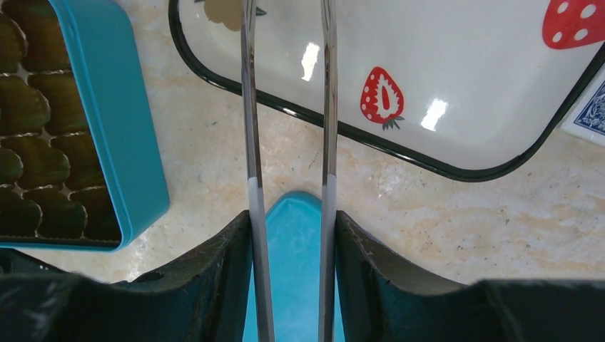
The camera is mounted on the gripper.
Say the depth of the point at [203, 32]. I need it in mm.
220 mm
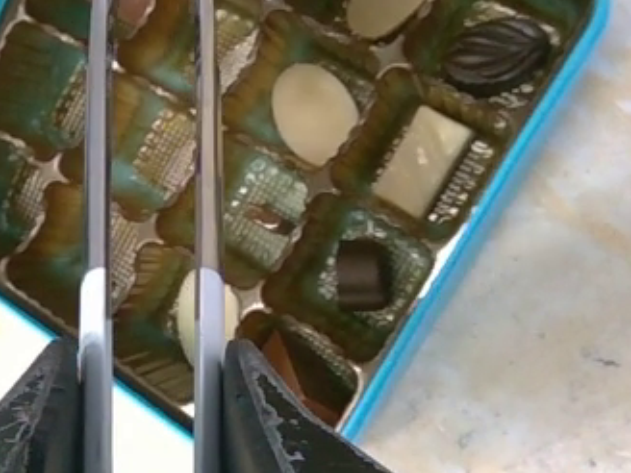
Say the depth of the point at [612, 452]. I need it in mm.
288 mm
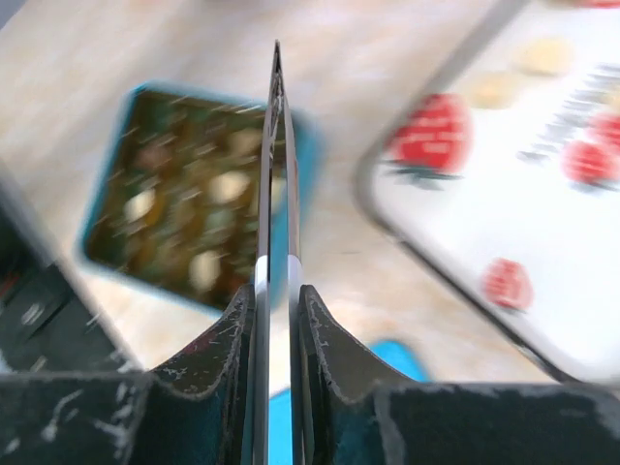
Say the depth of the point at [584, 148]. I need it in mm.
354 mm
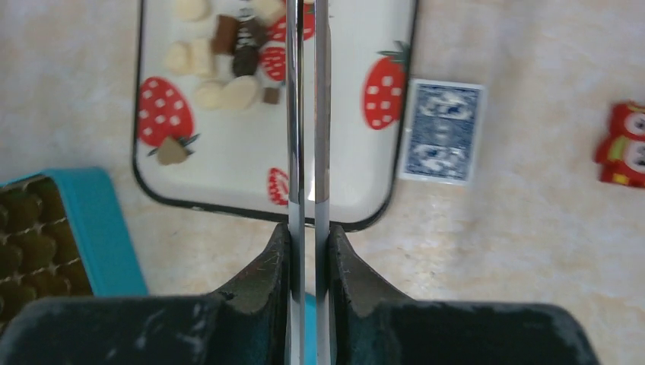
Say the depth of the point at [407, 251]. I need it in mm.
324 mm
